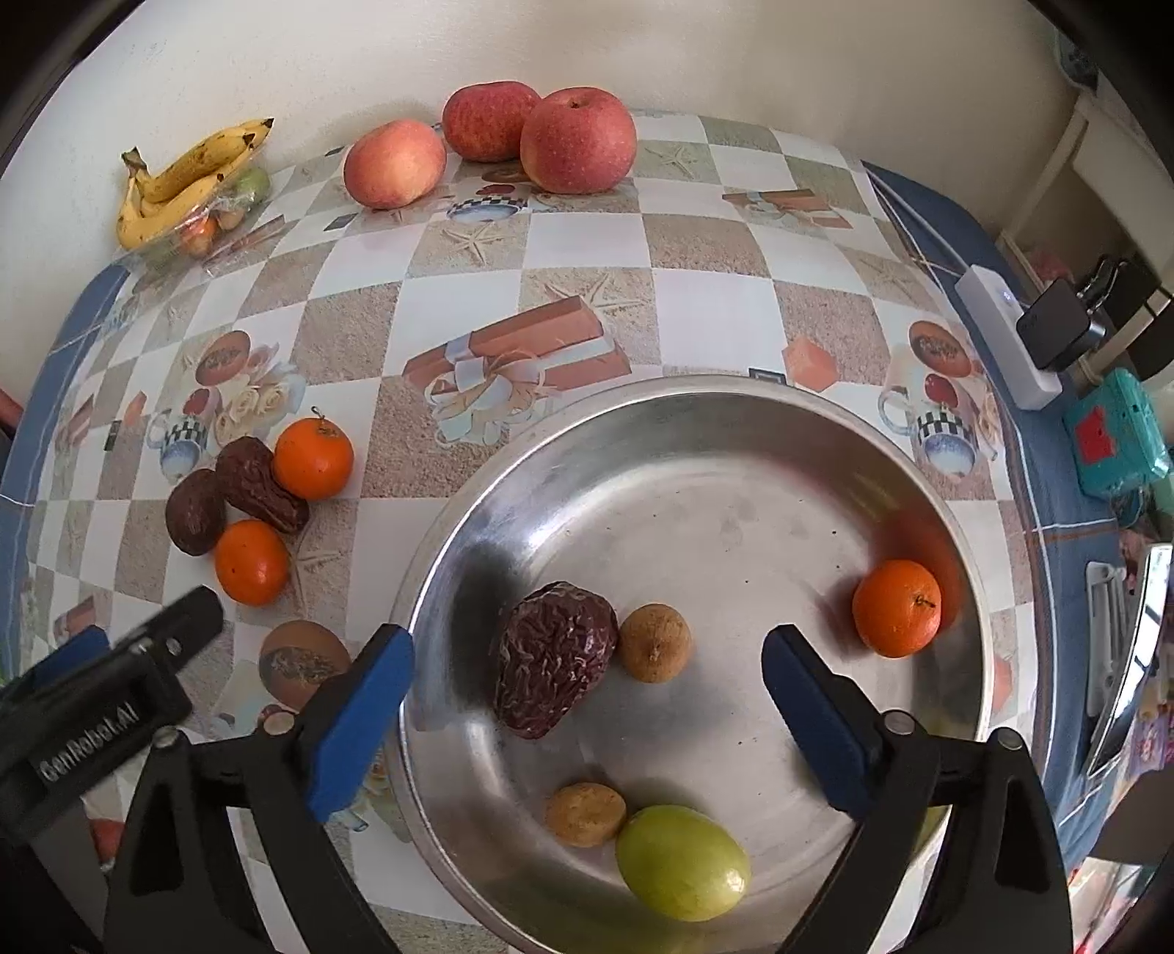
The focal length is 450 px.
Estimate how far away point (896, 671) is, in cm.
14.4
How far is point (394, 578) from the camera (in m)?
0.162
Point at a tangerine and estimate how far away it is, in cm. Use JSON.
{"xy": [897, 607], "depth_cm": 12.9}
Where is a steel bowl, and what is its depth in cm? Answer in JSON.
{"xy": [734, 419], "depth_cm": 15.8}
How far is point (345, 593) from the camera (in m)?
0.159
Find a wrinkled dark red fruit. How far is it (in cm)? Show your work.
Location: (555, 657)
Endpoints: (499, 638), (597, 683)
Span in pixels = sqrt((597 - 499)^2 + (683 - 638)^2) = 108 px
Actual span ≈ 3.3 cm
Depth = focal length * actual span / span in pixels = 450 * 3.3 / 108 = 13.8 cm
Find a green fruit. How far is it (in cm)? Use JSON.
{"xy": [683, 863], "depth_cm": 9.9}
